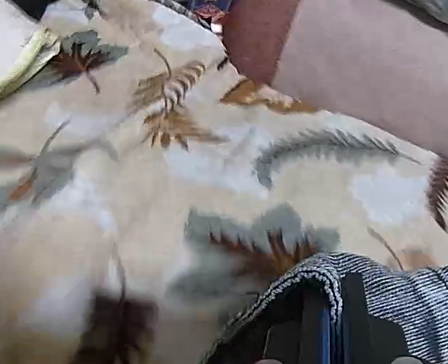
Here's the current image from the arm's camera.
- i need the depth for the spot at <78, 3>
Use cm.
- 55.9 cm
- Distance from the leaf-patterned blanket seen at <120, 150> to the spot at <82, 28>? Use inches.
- 9.8 in
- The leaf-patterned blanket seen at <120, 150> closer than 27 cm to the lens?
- no
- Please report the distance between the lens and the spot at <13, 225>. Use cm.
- 29.6 cm
